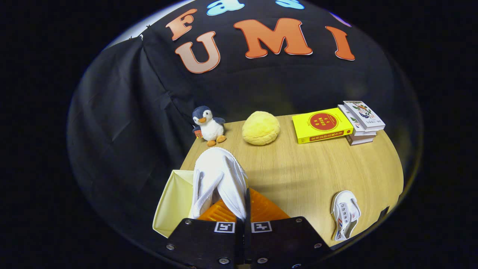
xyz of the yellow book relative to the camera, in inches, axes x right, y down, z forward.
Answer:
[13.7, -2.9, 17.5]
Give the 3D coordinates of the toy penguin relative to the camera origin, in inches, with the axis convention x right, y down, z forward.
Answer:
[-6.2, -2.7, 23.3]
